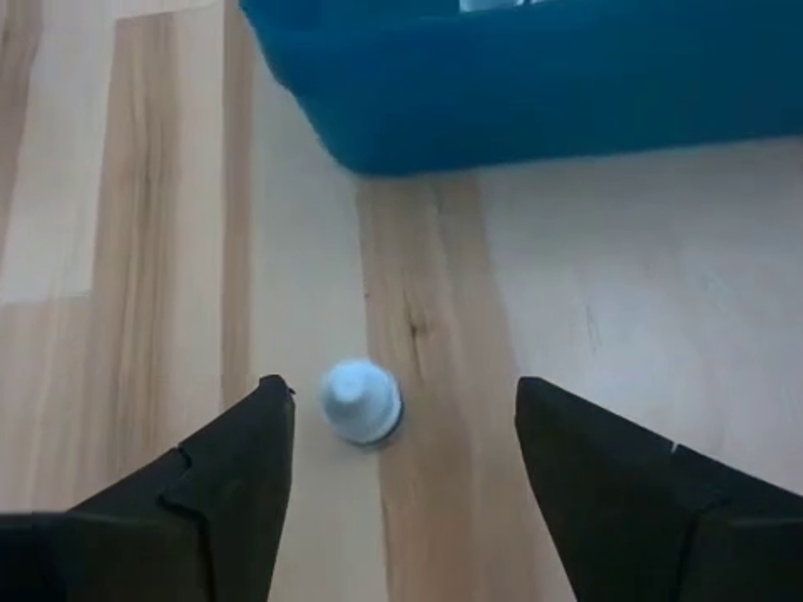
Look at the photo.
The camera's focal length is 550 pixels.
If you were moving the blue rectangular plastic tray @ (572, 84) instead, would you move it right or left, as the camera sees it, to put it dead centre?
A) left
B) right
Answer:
A) left
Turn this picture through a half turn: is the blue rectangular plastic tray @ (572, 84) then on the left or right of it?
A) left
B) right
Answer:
A) left
